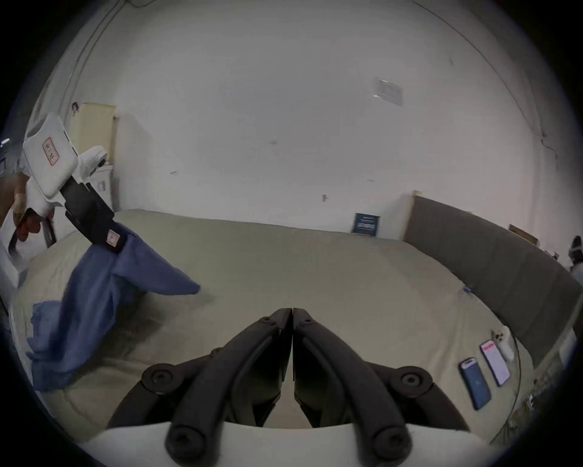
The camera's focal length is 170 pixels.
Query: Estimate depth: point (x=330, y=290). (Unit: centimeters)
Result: Point (x=330, y=290) sits about 46 centimeters away.
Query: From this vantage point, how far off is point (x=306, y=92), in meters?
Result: It's roughly 0.77 meters from the lens.
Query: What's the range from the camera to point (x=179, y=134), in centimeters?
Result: Depth: 82 centimeters.
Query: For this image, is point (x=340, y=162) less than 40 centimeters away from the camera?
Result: no
